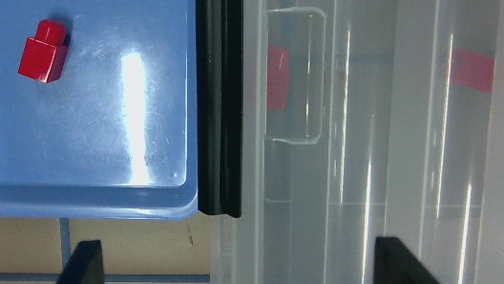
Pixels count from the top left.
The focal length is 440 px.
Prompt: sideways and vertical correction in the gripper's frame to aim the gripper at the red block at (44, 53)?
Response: left by 6.4 inches / up by 2.4 inches

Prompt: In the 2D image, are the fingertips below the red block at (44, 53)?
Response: yes

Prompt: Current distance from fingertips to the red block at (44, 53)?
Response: 12.5 inches

